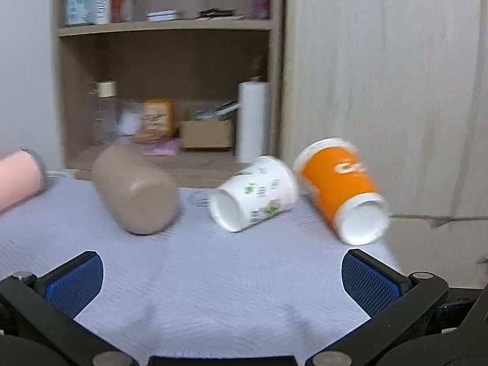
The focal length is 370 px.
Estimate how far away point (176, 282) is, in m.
0.315
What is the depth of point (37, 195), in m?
0.458
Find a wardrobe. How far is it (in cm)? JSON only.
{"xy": [415, 66], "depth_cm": 58.5}
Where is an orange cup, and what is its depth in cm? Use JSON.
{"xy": [349, 201], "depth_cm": 36.3}
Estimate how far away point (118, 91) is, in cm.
100.0
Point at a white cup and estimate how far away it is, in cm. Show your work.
Pixel: (263, 189)
Edge pixels: (217, 222), (291, 172)
Size in pixels = √((291 − 217)² + (222 − 172)²) = 89 px
Physical size ≈ 10.0 cm
Depth = focal length × physical size ÷ size in pixels = 370 × 10.0 ÷ 89 = 41.6 cm
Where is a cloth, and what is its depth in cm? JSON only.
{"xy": [193, 289], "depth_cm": 30.9}
